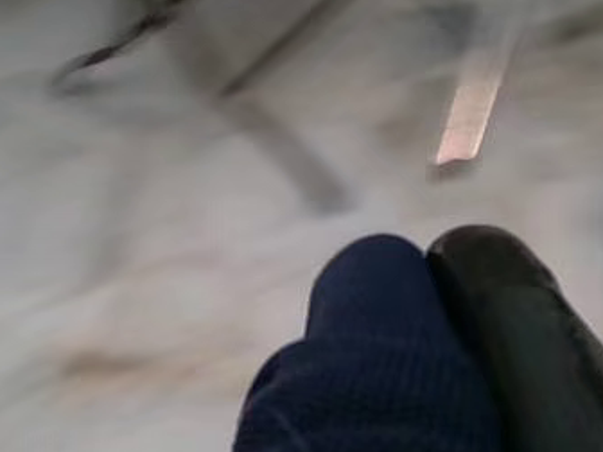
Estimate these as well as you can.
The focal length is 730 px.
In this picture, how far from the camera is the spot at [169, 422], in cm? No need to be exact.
89 cm.
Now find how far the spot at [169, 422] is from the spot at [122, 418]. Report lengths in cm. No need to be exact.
6 cm.
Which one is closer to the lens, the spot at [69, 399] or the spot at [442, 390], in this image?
The spot at [442, 390].
